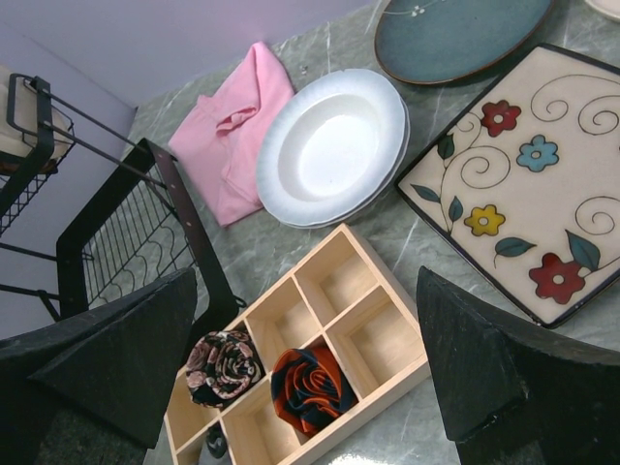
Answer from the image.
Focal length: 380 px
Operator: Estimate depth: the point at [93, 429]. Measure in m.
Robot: I'd estimate 0.083 metres.
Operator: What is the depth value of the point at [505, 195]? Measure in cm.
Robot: 36.2 centimetres or so.
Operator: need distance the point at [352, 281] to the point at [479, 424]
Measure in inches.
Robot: About 13.2 inches.
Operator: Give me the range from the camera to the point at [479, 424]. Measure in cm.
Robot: 8.8 centimetres or so.
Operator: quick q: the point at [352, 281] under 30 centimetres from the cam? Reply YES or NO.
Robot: NO.
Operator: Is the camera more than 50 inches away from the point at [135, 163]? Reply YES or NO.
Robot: NO.
